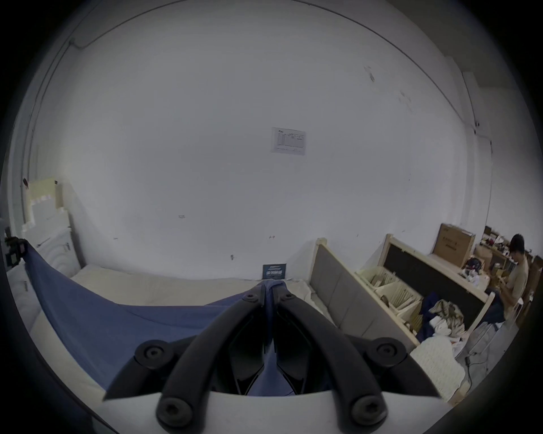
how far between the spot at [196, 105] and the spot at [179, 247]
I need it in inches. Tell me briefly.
The spot at [179, 247] lies at a distance from the spot at [196, 105] of about 36.9 in.
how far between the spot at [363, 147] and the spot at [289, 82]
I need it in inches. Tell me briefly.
The spot at [289, 82] lies at a distance from the spot at [363, 147] of about 28.2 in.
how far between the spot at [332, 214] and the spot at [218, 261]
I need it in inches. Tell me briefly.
The spot at [218, 261] lies at a distance from the spot at [332, 214] of about 34.6 in.
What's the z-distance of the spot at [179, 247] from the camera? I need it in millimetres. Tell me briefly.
The z-distance from the camera to the spot at [179, 247] is 980 mm.
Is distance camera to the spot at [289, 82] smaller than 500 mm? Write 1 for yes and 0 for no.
0
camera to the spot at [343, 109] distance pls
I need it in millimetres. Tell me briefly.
The camera sees the spot at [343, 109] at a depth of 921 mm.
